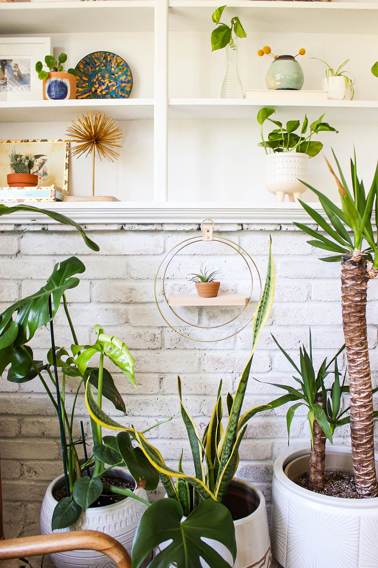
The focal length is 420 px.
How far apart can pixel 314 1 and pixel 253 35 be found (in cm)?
18

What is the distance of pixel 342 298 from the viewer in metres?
0.89

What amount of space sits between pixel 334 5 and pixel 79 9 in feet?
2.14

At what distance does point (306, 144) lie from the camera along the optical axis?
1104 millimetres

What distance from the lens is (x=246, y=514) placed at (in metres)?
0.98

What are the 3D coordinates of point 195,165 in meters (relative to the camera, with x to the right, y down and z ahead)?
(0.02, -0.34, 1.24)

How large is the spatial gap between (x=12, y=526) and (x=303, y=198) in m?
1.23

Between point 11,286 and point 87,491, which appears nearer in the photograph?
point 87,491

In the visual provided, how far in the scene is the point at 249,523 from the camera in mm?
829

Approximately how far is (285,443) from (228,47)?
3.59ft

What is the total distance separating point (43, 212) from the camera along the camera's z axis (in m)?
0.85

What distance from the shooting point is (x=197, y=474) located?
0.89 meters

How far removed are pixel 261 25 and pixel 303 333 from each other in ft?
2.83

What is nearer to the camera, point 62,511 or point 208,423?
point 62,511

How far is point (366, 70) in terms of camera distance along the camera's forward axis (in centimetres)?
122

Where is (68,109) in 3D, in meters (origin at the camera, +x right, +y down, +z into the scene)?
(-0.33, -0.47, 1.14)

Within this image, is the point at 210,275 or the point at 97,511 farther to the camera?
the point at 210,275

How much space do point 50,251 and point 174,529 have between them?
74 cm

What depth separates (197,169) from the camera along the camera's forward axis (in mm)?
1237

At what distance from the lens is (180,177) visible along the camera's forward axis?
4.06 feet

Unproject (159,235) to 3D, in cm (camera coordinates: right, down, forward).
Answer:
(-8, -13, 113)
